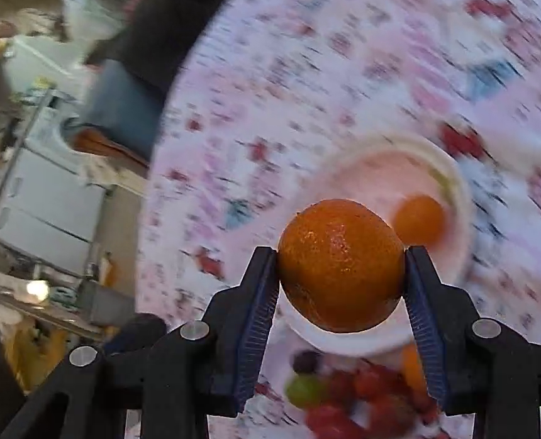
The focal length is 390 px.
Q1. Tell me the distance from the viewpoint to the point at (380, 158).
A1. Its depth is about 346 mm.

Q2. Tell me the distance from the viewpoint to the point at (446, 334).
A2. Its depth is about 76 mm.

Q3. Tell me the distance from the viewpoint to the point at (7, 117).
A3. Its depth is about 2559 mm.

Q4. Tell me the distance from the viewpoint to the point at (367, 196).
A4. Its depth is about 359 mm.

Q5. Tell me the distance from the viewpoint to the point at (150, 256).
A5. Its depth is about 549 mm.

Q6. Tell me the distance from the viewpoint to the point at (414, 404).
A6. Its depth is about 243 mm.

